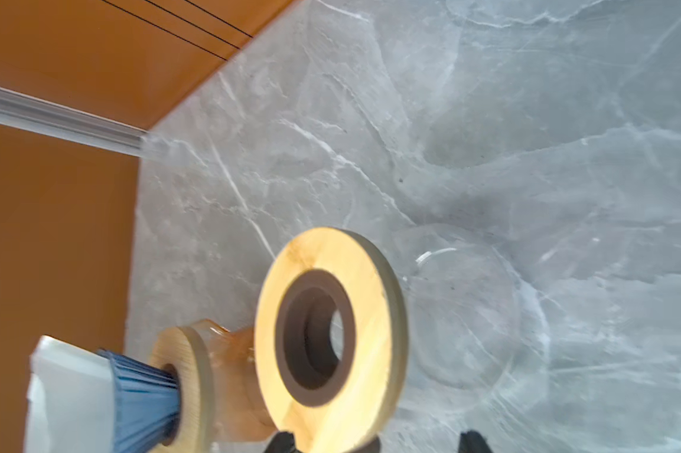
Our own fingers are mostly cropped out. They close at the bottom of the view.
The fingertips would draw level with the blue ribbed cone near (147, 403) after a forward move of 5.9 inches.
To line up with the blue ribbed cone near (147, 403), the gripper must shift left.
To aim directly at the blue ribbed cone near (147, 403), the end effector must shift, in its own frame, down.
